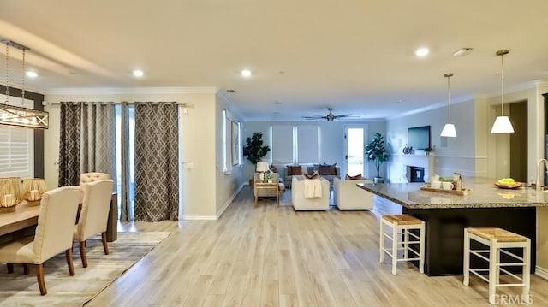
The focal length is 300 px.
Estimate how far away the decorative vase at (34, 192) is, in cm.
353.3
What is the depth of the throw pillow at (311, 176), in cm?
685.2
